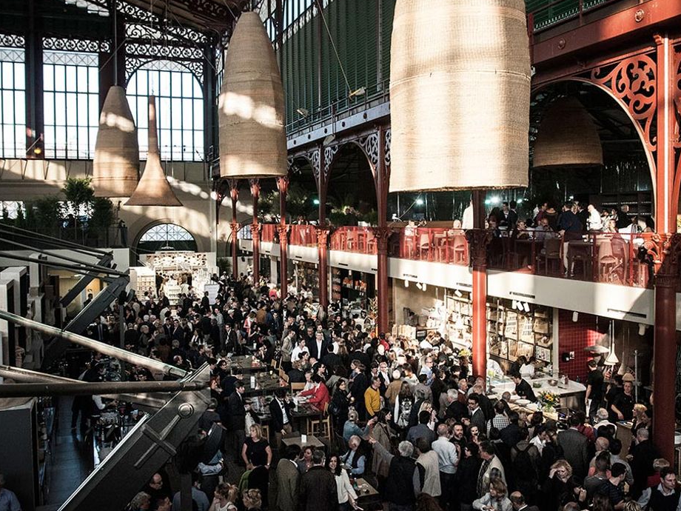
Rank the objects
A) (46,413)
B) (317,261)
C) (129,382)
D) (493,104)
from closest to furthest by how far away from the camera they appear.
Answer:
(129,382) < (493,104) < (46,413) < (317,261)

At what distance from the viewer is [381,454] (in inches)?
299

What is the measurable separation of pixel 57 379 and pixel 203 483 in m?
5.14

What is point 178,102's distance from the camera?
112 ft

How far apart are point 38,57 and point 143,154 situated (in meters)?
6.78

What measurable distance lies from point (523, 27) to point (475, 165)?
2.36 feet

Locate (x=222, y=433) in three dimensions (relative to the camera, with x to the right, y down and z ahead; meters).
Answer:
(-1.42, 2.14, 7.69)

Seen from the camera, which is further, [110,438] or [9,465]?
[110,438]

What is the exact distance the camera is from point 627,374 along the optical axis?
1178 centimetres

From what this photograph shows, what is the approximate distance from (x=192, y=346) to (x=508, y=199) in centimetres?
1374

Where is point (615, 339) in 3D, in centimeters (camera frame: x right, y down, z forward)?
(568, 173, 1297)

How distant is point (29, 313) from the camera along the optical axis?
1091 cm

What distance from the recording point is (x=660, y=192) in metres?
7.98

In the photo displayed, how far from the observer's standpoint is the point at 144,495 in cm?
583

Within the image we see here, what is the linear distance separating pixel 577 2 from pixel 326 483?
8.13 m

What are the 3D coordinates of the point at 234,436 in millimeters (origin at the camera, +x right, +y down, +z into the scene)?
(-1603, 2734, 9641)

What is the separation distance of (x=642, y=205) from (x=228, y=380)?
15.6m

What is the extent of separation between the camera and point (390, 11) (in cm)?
1538

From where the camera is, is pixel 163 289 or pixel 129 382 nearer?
pixel 129 382

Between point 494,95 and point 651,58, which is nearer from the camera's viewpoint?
point 494,95

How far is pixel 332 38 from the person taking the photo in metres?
19.7

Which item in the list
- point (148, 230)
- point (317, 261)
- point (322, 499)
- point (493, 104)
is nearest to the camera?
point (493, 104)

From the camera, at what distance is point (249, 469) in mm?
7117
